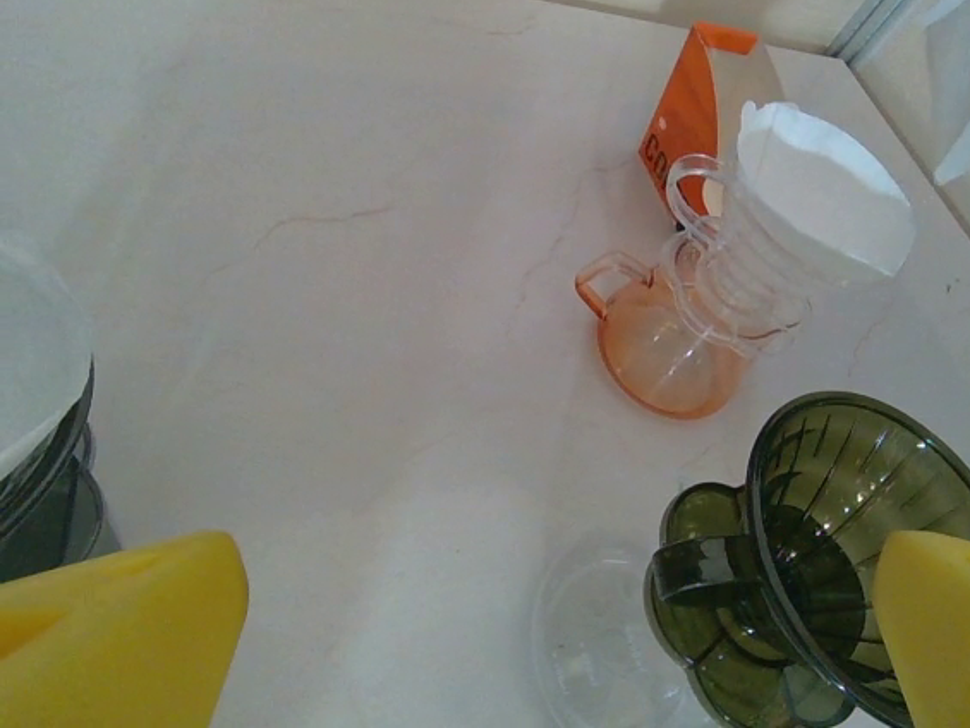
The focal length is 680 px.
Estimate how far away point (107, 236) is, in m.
0.36
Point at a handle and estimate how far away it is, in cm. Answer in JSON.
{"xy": [704, 572], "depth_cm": 19.4}
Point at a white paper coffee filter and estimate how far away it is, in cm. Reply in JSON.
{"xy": [43, 325], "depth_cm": 15.8}
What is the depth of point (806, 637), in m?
0.18
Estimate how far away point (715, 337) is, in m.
0.37
